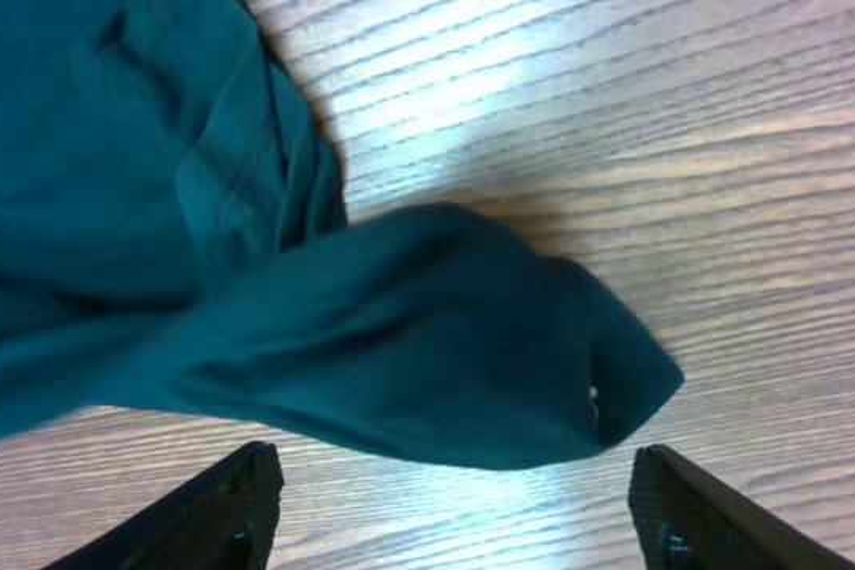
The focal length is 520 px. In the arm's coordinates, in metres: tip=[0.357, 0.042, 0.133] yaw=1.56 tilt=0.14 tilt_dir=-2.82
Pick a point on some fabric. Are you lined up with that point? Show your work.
Fabric: at (171, 285)
Spot straight below the gripper: (470, 277)
Offset right in the image ≈ -0.136 m
Offset up in the image ≈ -0.008 m
Image right, in the arm's axes = (cos(yaw), sin(yaw)) = (cos(1.56), sin(1.56)) = (0.011, 1.000)
Image up, in the arm's axes = (-sin(yaw), cos(yaw)) = (-1.000, 0.011)
Move = offset right × image right + offset up × image up = -0.136 × (0.011, 1.000) + (-0.008) × (-1.000, 0.011) = (0.007, -0.136) m
Goal = tip + move = (0.357, 0.042) + (0.007, -0.136) = (0.364, -0.094) m
Length of the move = √(0.007² + (-0.136)²) = 0.136 m
Lined up (within 0.02 m)? 0.136 ≥ 0.02, so no
